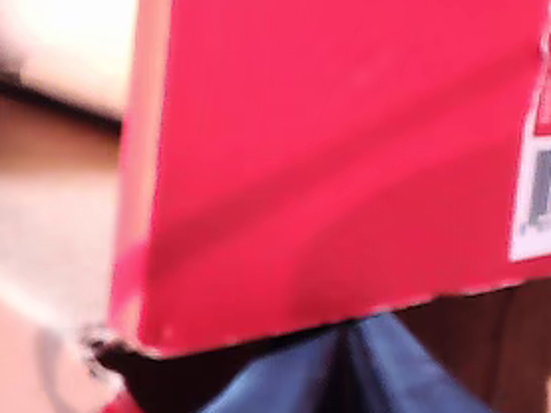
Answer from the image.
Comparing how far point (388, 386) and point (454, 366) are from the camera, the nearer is point (388, 386).
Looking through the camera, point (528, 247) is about 5.5 inches away.
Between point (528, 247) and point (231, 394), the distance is 2.4 inches.
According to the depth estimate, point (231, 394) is 4.0 inches from the camera.
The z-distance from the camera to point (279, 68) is 3.9 inches.
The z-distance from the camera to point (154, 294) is 3.8 inches.
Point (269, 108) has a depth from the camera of 4.0 inches.
